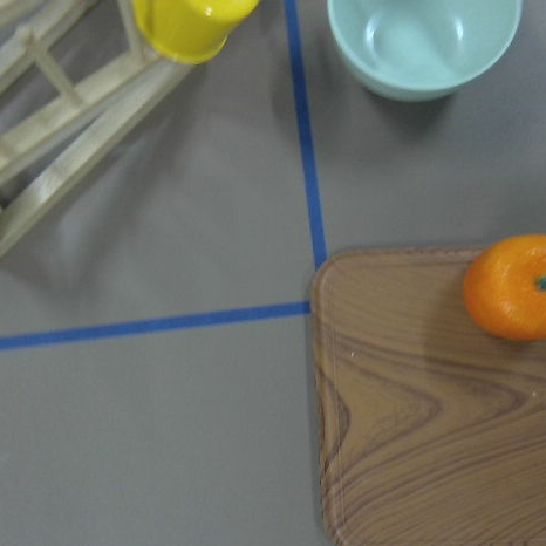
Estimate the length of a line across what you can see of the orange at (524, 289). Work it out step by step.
Real span ≈ 6.9 cm
Edges: (517, 235), (532, 339)
Apparent span = √((532 − 517)² + (339 − 235)²) = 105 px
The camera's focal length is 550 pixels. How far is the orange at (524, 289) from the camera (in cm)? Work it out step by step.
Distance from the camera = focal length × real span ÷ apparent span = 550 × 6.9 ÷ 105 = 36.1 cm
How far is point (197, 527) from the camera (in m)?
0.39
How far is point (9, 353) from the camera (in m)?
0.42
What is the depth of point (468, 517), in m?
0.38
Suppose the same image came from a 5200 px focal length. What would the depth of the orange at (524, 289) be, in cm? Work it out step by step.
Distance from the camera = focal length × real span ÷ apparent span = 5200 × 6.9 ÷ 105 = 341.7 cm
